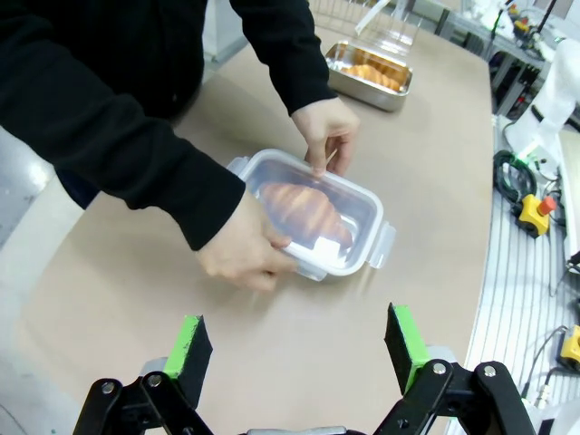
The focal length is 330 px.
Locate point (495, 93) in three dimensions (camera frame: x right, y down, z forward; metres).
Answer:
(1.525, -1.081, 2.037)

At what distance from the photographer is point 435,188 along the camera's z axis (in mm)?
545

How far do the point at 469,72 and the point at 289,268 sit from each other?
0.847 meters

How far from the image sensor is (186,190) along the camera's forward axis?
289 mm

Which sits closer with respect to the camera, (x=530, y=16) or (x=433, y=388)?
(x=433, y=388)

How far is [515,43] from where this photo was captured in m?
1.369

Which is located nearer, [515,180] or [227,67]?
[227,67]

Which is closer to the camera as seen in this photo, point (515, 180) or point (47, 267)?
point (47, 267)

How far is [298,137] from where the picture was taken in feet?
1.817

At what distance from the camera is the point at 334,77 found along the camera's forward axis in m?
0.592

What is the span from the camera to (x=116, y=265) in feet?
1.323

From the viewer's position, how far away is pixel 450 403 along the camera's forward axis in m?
0.094

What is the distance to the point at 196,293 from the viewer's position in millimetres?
404

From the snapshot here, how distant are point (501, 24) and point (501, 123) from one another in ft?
3.753

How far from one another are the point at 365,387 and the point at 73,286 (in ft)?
1.360

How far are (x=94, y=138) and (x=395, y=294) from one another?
41.3cm

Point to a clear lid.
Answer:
[313,204]

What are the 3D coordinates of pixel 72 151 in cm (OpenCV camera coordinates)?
(-20.9, -7.7, 25.0)
